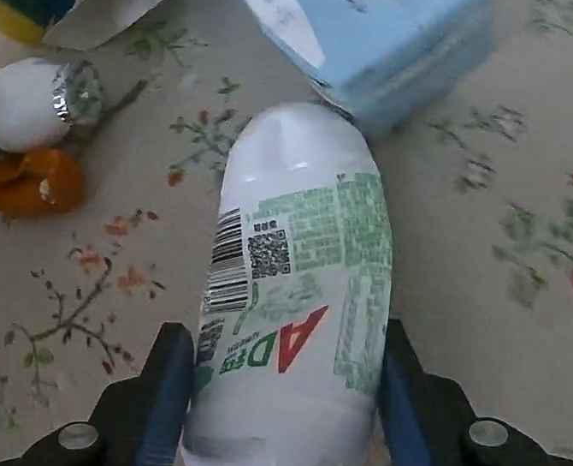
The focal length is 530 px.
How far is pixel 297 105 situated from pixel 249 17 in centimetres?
7.2

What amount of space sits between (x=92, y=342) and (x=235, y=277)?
0.085m

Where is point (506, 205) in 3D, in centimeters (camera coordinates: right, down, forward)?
(6.4, -0.7, 14.3)

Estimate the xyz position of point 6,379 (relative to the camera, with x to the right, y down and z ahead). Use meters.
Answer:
(-0.114, 0.061, 0.188)

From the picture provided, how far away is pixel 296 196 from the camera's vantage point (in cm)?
12.4

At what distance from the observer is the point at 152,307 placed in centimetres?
17.4

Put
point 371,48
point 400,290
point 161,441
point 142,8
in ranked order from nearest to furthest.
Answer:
point 161,441 < point 371,48 < point 400,290 < point 142,8

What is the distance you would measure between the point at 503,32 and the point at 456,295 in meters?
0.085

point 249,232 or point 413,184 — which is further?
point 413,184

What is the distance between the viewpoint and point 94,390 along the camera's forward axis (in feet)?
0.574

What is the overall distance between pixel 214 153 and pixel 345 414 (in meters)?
0.107

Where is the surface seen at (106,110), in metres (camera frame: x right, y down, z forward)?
(-0.072, -0.048, 0.198)

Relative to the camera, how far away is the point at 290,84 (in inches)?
6.91

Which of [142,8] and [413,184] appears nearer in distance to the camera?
[413,184]

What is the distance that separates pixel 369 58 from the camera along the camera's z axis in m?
0.124

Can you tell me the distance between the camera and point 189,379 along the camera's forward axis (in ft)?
0.356

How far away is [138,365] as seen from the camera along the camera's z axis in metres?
0.171

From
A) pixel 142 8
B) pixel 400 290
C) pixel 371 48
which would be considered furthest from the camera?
pixel 142 8

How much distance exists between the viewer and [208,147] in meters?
0.180

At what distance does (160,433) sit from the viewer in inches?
3.37

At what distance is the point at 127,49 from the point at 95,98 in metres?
0.032

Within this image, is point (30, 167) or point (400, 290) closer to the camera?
point (400, 290)

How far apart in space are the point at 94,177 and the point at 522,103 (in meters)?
0.155
